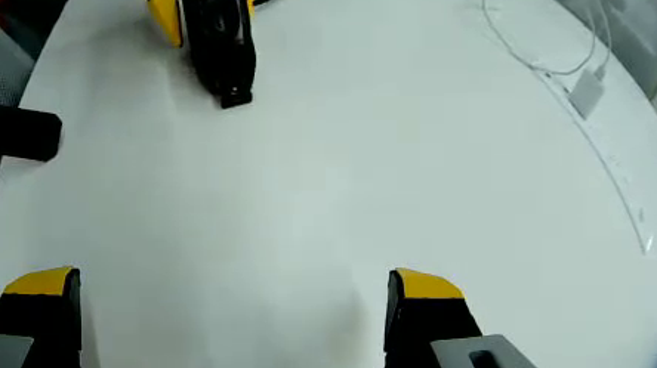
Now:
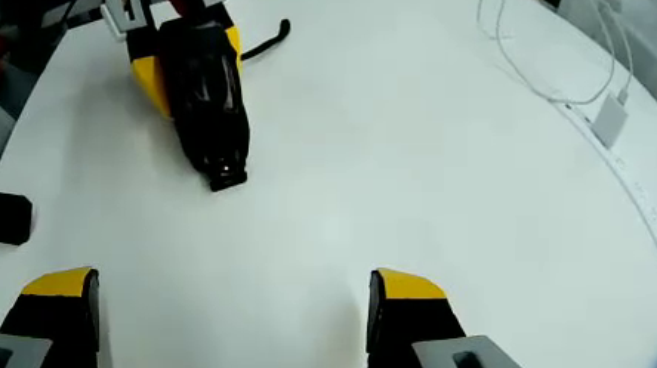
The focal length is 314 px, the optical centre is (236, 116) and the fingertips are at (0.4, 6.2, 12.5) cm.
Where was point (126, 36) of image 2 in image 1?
out of view
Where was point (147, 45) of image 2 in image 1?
out of view
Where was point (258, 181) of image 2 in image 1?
[261, 103]
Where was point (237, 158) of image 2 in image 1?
[244, 82]
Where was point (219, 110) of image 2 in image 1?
[231, 40]
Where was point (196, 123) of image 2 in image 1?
[209, 52]
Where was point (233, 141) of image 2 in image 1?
[241, 68]
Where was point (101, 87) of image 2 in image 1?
[117, 27]
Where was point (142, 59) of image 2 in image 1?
out of view
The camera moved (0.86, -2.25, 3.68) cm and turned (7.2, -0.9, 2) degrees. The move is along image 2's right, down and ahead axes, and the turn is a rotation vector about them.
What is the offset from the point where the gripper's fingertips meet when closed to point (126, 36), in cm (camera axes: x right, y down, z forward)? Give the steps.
Match in image 1: out of view, so can't triangulate
Estimated depth ≈ 22.1 cm
Right of the camera ≈ -8.3 cm
Down from the camera ≈ -6.1 cm
Offset = (right, down, depth) − fingertips = (-8.3, -6.1, 22.1) − (0.4, 6.2, 12.5) = (-8.7, -12.3, 9.6) cm
Between the fingers? no
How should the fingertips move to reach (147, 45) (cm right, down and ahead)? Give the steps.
Match in image 1: out of view, so can't triangulate
Estimated depth ≈ 22.3 cm
Right of the camera ≈ -6.7 cm
Down from the camera ≈ -5.4 cm
Offset = (right, down, depth) − fingertips = (-6.7, -5.4, 22.3) − (0.4, 6.2, 12.5) = (-7.1, -11.6, 9.8) cm
Between the fingers? no
